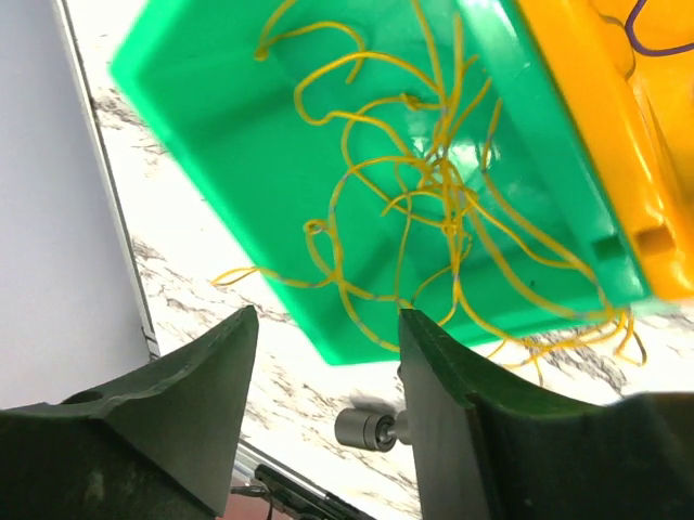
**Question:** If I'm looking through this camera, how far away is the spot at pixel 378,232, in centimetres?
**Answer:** 21.3 cm

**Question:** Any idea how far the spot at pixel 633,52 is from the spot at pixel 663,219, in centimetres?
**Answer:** 7.2 cm

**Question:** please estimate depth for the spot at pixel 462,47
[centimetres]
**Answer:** 16.0 cm

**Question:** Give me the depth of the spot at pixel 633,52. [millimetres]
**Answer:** 133 mm

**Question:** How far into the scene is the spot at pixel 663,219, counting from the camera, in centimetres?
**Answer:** 9.3 cm

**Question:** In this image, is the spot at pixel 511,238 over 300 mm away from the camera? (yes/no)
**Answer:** no

